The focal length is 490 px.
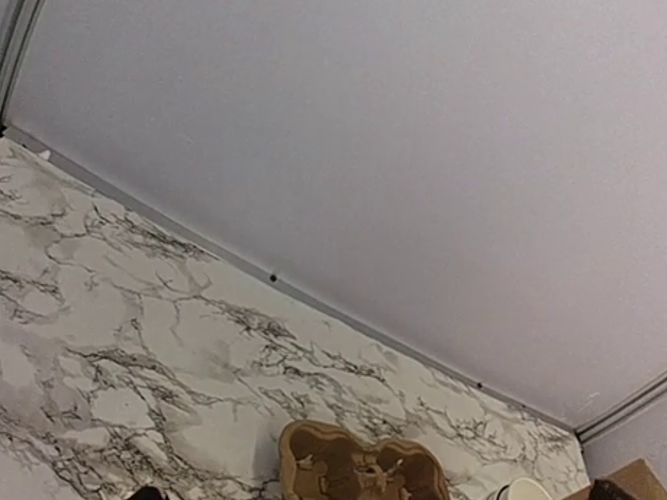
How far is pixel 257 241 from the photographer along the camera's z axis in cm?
63.5

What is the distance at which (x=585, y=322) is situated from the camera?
0.717 m

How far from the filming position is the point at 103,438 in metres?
0.362

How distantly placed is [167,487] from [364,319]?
39.9cm

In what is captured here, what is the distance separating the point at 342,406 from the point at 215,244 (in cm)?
25.9

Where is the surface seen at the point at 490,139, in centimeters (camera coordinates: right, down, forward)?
(18.1, -12.9, 53.9)

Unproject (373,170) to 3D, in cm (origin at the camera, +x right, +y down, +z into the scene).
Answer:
(4.6, -9.4, 57.0)

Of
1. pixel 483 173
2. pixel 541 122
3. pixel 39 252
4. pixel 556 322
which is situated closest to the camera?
pixel 39 252

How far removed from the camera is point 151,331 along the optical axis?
46.9cm

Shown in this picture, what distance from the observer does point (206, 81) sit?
506 mm

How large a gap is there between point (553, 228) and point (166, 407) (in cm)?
51.8

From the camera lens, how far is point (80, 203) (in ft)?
1.678

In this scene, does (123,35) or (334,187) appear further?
(334,187)

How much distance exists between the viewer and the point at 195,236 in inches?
23.82

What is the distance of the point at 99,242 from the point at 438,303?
0.462 meters

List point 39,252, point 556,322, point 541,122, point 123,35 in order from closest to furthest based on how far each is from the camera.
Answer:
1. point 39,252
2. point 123,35
3. point 541,122
4. point 556,322

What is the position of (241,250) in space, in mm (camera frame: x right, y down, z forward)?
(-121, 0, 639)

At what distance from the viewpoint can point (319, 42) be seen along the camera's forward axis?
0.480m

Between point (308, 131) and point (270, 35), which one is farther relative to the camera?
point (308, 131)

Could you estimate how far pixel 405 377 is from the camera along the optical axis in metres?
0.672

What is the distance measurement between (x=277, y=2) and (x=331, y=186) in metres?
0.225

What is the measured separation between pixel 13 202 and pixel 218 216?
25.6 centimetres
